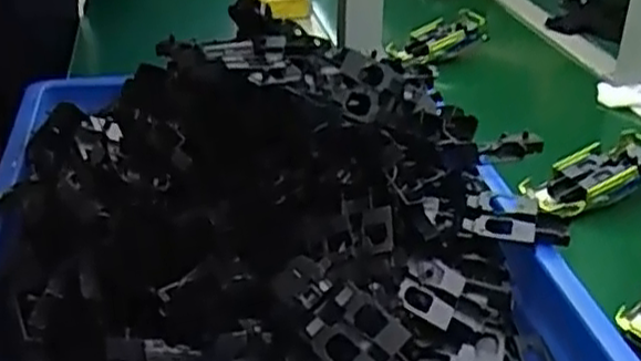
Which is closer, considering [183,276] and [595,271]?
[183,276]

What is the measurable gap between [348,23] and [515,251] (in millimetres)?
359

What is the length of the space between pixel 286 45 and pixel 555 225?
0.789 feet

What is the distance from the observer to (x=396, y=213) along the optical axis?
0.519 meters

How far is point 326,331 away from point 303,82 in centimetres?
16.9

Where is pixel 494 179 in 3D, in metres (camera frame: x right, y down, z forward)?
(0.133, 0.000, 0.594)

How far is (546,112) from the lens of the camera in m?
1.605

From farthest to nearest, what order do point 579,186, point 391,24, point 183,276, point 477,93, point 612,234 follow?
point 391,24 > point 477,93 > point 612,234 > point 579,186 > point 183,276

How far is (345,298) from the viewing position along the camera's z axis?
43.7cm

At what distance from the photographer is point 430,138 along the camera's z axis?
0.550 metres

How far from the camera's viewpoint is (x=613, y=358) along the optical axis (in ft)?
1.355

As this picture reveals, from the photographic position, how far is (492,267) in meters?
0.513

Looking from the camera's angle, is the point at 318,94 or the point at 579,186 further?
the point at 579,186

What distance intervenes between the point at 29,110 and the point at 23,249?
0.274m

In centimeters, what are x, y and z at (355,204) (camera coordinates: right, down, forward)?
(2.3, 1.5, 50.4)

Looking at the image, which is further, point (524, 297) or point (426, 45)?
point (426, 45)

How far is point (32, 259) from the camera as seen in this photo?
46.4cm

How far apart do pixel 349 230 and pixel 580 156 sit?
13.17 inches

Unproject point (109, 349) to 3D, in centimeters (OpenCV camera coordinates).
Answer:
(-11.9, 9.5, 44.0)

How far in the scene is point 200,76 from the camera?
0.522 m

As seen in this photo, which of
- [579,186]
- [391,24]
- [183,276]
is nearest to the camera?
[183,276]

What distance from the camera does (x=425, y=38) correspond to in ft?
3.392

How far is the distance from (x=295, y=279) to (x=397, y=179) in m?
0.117
